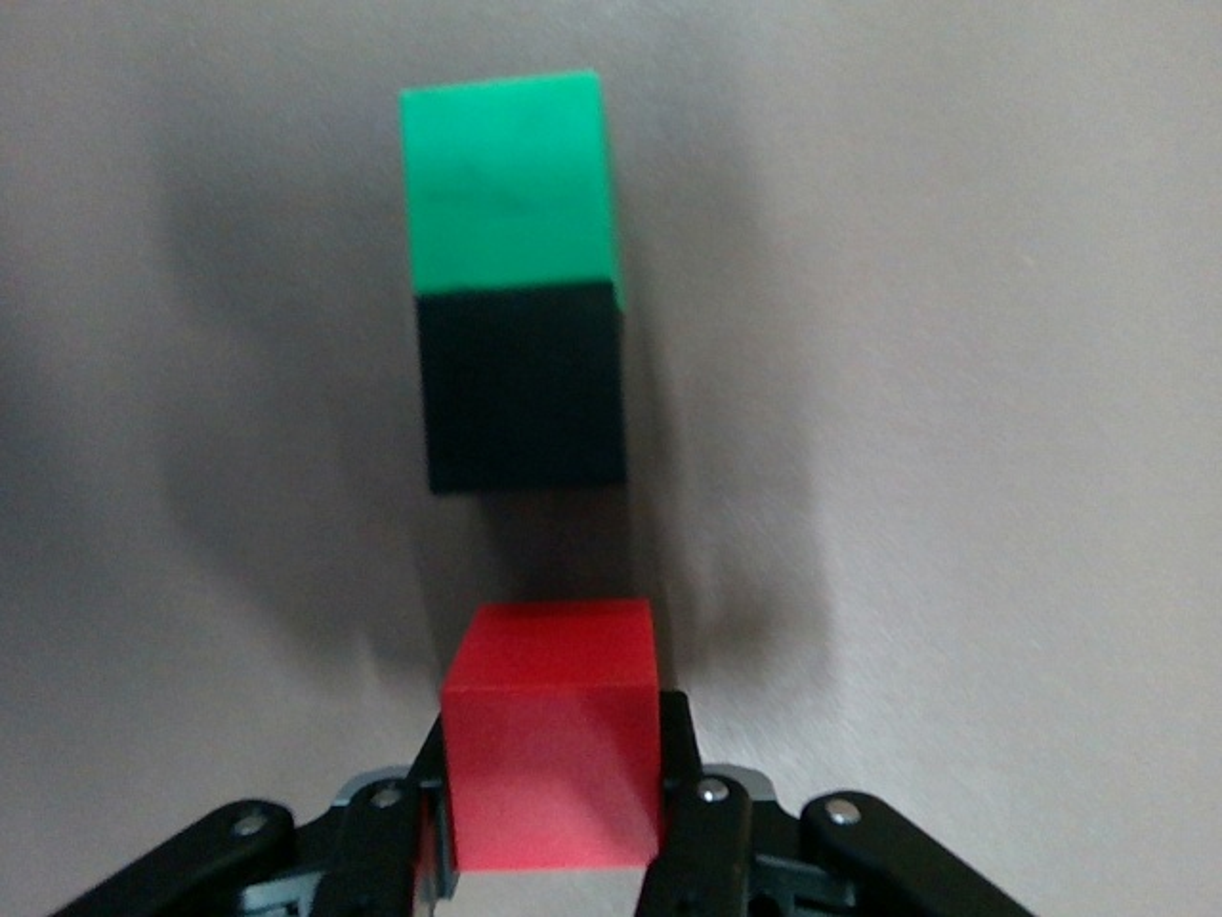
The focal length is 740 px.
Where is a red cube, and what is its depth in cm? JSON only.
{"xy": [554, 755], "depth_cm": 12.0}
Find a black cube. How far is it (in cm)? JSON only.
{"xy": [524, 388], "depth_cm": 12.6}
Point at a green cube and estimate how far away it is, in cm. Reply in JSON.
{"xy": [506, 182], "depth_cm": 12.5}
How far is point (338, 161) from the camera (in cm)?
16.2
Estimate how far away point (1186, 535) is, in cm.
16.0
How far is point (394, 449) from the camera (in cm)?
16.3
